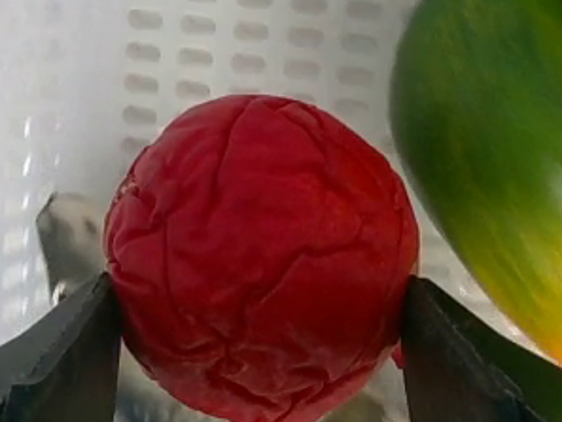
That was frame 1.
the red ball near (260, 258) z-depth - 0.123 m
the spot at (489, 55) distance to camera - 0.166 m
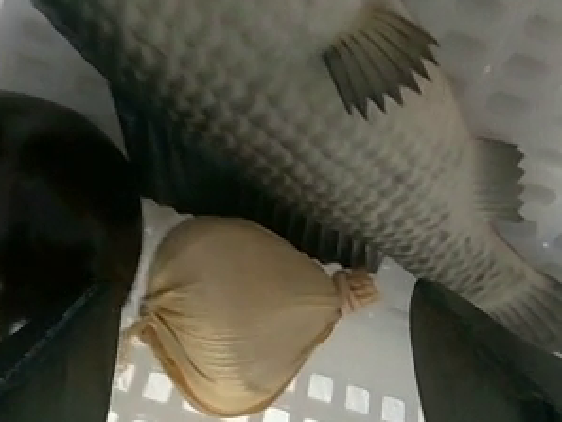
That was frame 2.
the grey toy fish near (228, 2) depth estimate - 0.123 m
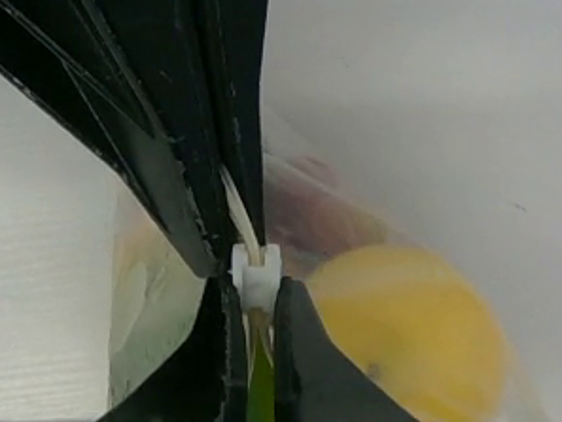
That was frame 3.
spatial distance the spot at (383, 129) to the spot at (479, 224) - 0.077 m
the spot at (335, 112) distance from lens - 0.415 m
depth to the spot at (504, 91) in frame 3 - 0.438 m
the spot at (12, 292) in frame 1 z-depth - 0.206 m
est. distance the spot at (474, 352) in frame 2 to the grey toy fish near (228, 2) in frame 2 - 0.068 m
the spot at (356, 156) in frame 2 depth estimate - 0.140 m
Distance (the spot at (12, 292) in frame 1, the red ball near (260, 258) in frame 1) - 0.111 m
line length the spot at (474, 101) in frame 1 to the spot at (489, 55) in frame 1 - 0.011 m
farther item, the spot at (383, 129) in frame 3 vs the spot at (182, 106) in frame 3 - The spot at (383, 129) in frame 3
